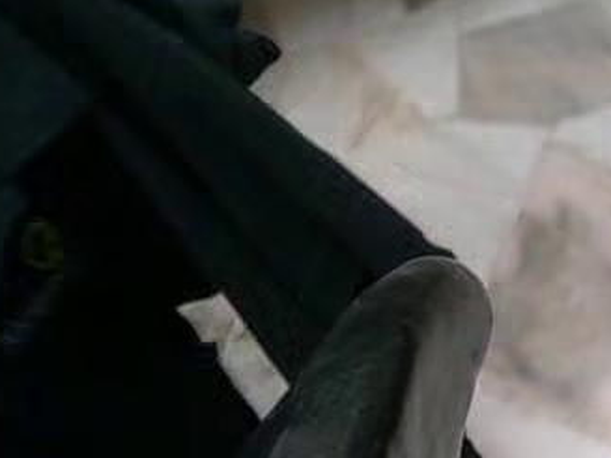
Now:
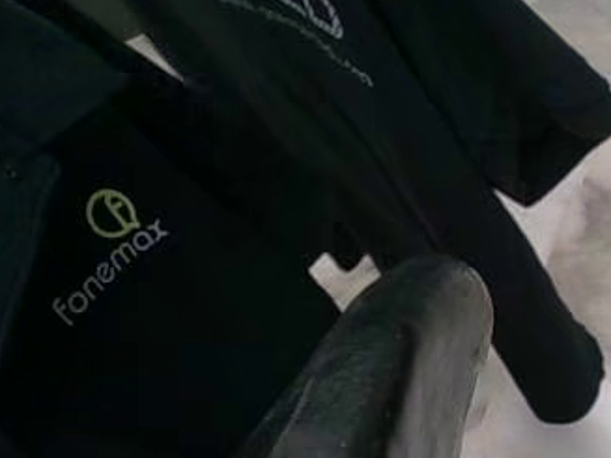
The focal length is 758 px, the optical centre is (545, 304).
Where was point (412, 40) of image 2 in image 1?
moved
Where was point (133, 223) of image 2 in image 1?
moved
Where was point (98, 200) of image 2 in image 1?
moved
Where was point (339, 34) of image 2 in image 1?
moved
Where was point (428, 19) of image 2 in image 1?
moved
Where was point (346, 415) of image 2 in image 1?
on the gripper
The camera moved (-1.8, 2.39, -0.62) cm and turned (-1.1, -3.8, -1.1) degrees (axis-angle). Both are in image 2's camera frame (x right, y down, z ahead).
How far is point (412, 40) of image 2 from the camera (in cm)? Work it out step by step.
In image 1: it moved, so can't triangulate
Depth by eye: about 34.9 cm
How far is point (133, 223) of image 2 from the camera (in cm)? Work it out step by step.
In image 1: it moved, so can't triangulate
Depth by eye: about 36.4 cm
